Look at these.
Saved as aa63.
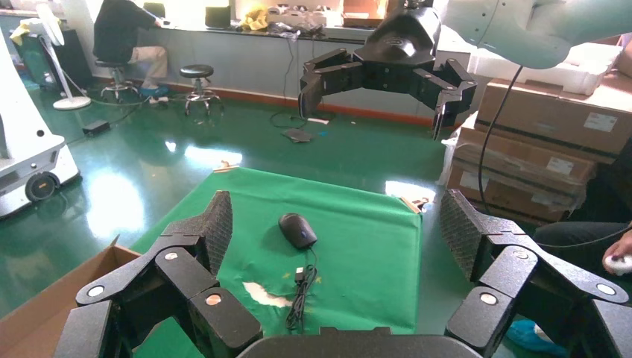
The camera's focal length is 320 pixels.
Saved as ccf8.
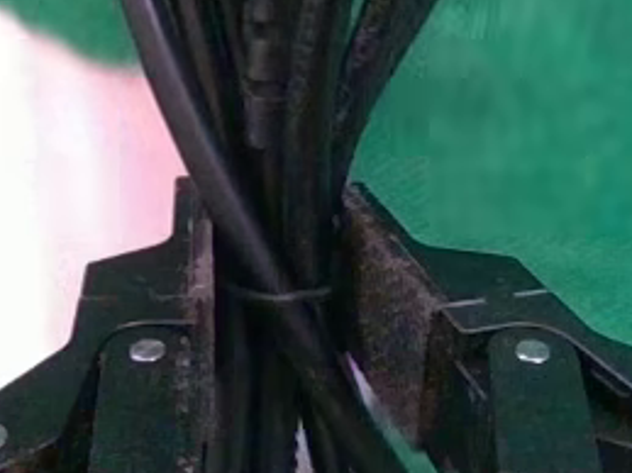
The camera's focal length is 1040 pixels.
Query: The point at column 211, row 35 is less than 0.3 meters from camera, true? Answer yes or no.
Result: yes
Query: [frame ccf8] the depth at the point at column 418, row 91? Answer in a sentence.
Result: The point at column 418, row 91 has a depth from the camera of 0.18 meters.
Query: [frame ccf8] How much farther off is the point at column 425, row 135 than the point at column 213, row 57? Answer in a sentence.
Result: Along the optical axis, the point at column 425, row 135 is offset behind the point at column 213, row 57 by 0.04 meters.
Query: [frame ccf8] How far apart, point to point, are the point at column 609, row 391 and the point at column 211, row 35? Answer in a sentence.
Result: The 3D distance between the point at column 609, row 391 and the point at column 211, row 35 comes to 0.07 meters.
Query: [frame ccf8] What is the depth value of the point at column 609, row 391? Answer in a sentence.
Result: Seen from the camera, the point at column 609, row 391 lies at a depth of 0.12 meters.
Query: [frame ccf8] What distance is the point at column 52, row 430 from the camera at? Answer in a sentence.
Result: Measured from the camera, the point at column 52, row 430 is 0.11 meters away.
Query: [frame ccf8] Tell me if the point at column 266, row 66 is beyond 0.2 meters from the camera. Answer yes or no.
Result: no
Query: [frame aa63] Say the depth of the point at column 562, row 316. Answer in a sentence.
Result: The distance between the camera and the point at column 562, row 316 comes out to 0.10 meters.
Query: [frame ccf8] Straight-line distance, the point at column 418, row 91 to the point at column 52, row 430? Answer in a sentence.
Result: The distance from the point at column 418, row 91 to the point at column 52, row 430 is 0.10 meters.
